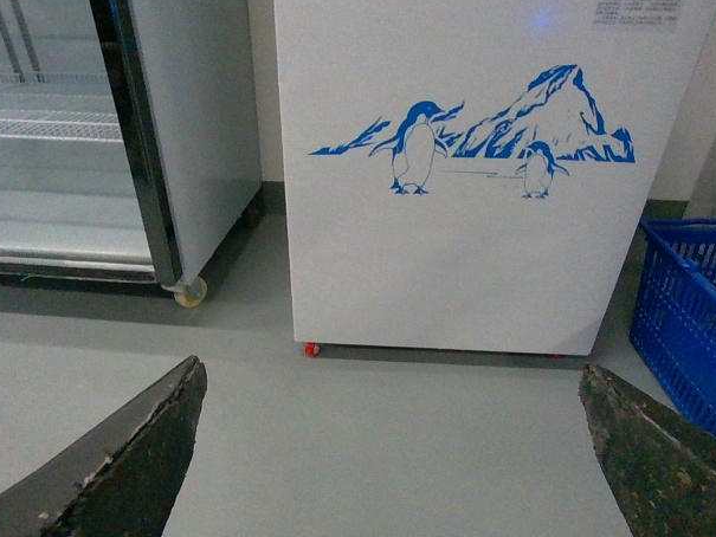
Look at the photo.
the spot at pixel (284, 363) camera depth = 81.2 cm
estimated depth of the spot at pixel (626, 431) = 8.4 cm
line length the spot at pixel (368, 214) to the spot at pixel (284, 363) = 31.7 cm
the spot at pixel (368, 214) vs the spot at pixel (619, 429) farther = the spot at pixel (368, 214)
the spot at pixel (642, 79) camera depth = 55.4 cm
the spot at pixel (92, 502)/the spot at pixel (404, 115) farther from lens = the spot at pixel (404, 115)
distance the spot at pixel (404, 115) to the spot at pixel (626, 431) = 55.1 cm
